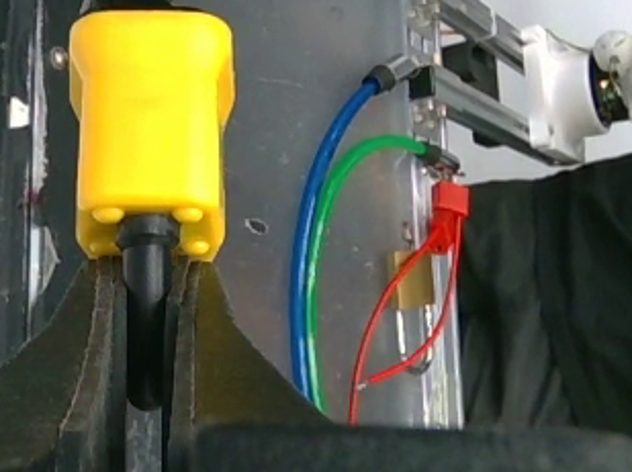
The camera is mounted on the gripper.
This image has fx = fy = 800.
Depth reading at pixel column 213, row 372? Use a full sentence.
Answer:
In this image, the depth of pixel column 213, row 372 is roughly 9.1 cm.
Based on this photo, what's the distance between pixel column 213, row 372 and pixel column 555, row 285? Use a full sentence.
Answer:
Pixel column 213, row 372 and pixel column 555, row 285 sit about 98.6 cm from each other.
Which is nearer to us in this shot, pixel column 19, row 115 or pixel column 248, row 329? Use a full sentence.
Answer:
Comparing pixel column 19, row 115 with pixel column 248, row 329, the nearer to the camera is pixel column 19, row 115.
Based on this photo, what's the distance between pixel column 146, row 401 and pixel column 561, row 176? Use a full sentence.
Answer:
Pixel column 146, row 401 and pixel column 561, row 176 sit about 104.0 cm from each other.
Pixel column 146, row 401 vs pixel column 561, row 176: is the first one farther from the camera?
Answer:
no
